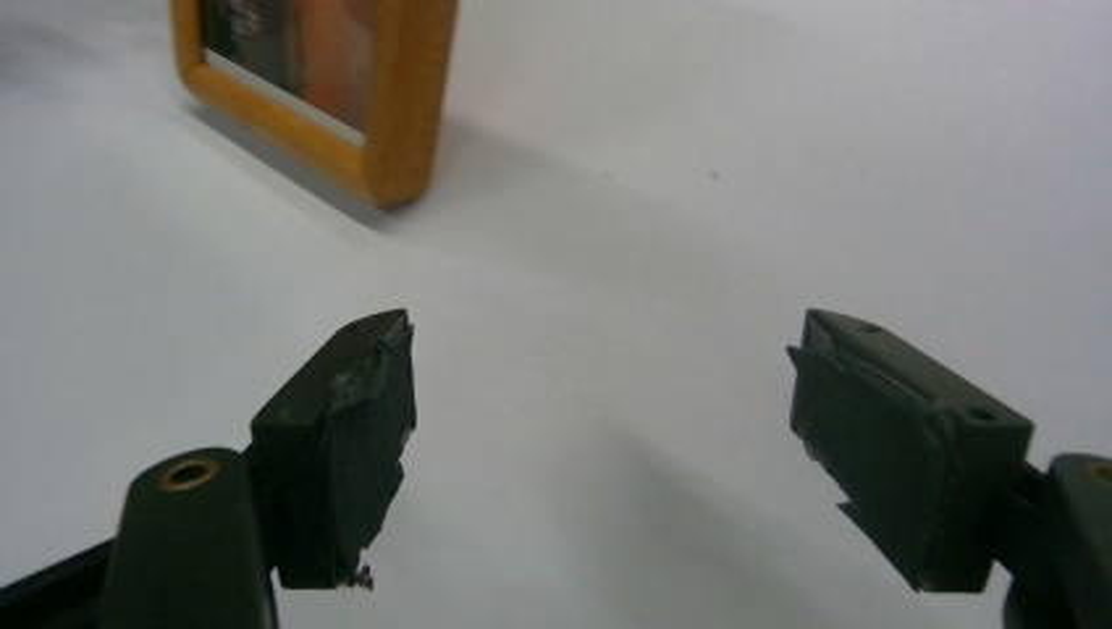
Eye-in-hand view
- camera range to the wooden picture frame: 17.7 centimeters
